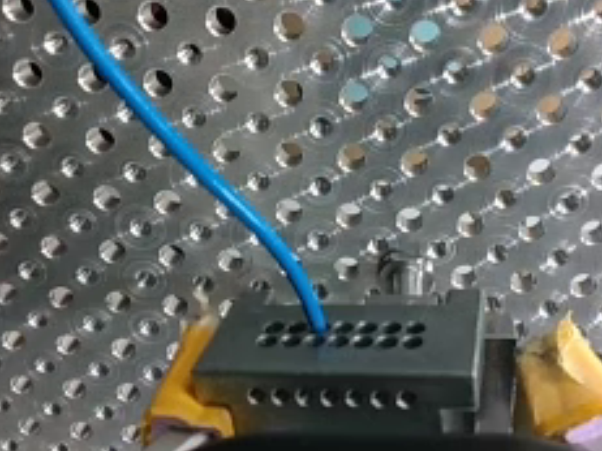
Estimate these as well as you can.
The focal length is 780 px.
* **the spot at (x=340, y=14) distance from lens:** 9.2 inches.
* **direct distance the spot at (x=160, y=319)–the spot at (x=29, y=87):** 3.6 inches.
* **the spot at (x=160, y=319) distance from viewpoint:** 11.4 inches.
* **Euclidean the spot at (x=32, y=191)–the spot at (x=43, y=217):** 0.4 inches.
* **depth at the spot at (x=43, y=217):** 10.9 inches.
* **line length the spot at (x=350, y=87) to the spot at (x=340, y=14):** 0.9 inches.
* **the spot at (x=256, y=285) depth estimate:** 11.0 inches.
